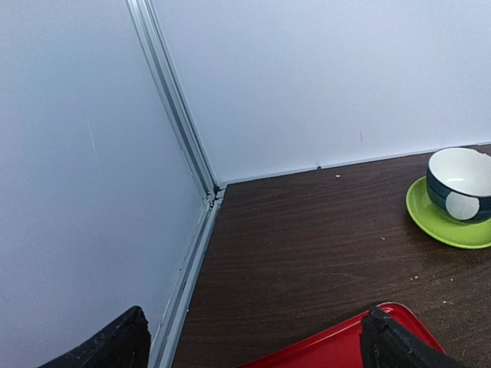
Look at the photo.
In image coordinates, the blue-white bowl at 459,172 lies on the following side of the gripper: right.
Best lateral move for the gripper to clear the green saucer at 439,225: left.
